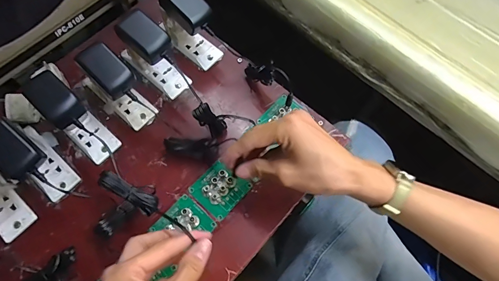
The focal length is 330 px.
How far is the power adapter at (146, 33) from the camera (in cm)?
43.4
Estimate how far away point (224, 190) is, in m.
0.45
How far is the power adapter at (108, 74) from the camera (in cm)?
41.4
